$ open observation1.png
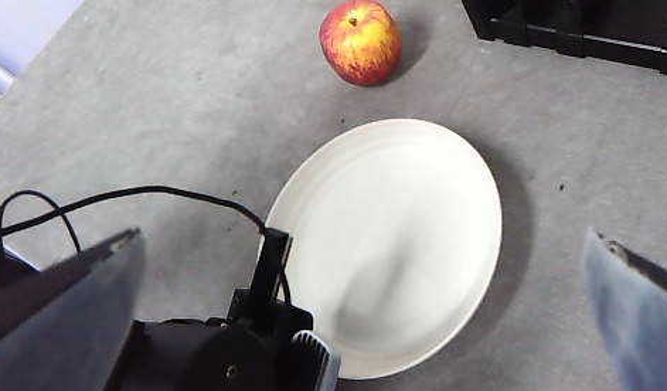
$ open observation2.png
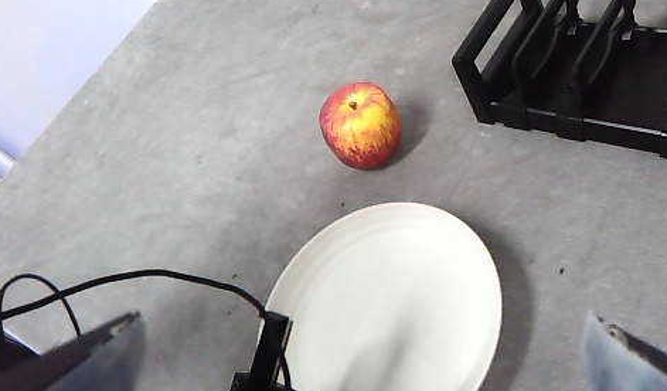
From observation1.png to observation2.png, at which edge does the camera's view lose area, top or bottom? Bottom
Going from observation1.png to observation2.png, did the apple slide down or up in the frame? Down
